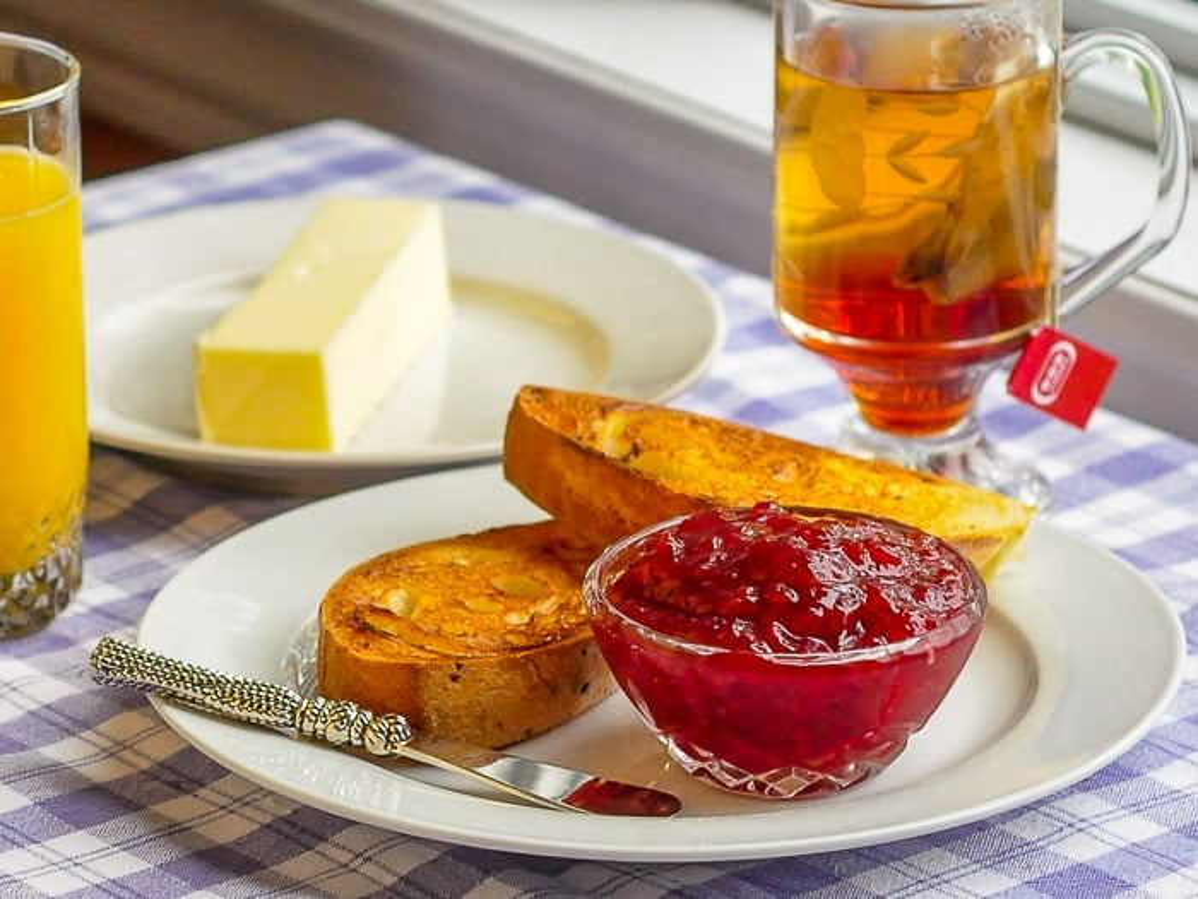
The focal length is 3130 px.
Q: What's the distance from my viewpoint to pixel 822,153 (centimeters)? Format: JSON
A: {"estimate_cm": 72.0}
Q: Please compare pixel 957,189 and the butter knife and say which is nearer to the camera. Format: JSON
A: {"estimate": "butter knife"}
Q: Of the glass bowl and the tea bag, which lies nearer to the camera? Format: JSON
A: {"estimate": "glass bowl"}
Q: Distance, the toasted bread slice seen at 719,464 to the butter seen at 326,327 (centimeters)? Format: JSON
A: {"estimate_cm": 13.3}
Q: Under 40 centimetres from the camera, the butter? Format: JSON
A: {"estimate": false}
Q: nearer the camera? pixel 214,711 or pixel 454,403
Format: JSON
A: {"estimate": "pixel 214,711"}
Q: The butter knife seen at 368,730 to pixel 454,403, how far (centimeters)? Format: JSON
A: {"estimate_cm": 21.3}
